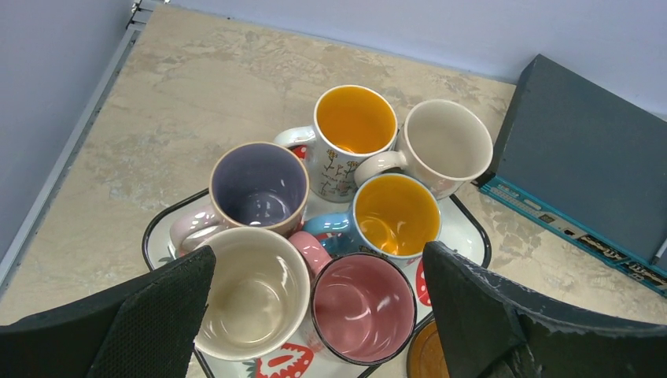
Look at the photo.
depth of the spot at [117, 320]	8cm
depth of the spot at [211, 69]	49cm
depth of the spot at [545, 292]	43cm
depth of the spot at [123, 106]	44cm
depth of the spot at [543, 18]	52cm
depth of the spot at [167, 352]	10cm
